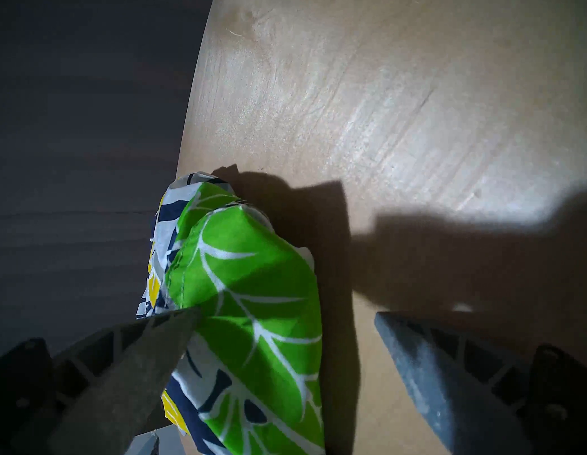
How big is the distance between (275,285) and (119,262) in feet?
4.141

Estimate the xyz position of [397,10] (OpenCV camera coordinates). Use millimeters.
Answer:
(41, -86, 96)

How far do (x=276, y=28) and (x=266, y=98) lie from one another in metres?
0.043

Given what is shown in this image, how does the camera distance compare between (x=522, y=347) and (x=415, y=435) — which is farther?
(x=415, y=435)

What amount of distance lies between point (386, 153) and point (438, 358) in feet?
0.250

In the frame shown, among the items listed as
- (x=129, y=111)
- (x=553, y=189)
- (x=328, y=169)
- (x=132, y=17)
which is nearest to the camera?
(x=553, y=189)

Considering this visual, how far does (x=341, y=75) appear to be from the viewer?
12.3 centimetres

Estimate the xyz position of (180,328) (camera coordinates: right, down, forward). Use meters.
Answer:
(-0.040, 0.036, 0.094)

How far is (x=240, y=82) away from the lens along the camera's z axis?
0.660ft

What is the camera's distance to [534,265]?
7.0 cm

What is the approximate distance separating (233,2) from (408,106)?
20.1 cm

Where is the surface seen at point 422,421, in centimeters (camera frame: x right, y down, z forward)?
(5.3, 8.0, 10.0)

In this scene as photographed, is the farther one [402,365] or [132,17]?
[132,17]

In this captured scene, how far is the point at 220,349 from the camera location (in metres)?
0.115

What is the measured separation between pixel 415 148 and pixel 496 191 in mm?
32

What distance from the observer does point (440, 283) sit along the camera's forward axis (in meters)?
0.094

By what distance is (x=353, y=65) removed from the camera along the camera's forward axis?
11.8 cm

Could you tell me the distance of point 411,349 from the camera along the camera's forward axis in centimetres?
8.1

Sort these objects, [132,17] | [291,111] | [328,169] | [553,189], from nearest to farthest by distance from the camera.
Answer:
[553,189], [328,169], [291,111], [132,17]

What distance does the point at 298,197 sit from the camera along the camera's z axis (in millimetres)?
156

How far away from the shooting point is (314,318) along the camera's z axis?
0.394ft

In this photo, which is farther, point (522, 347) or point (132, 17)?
point (132, 17)

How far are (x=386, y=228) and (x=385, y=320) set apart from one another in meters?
0.037
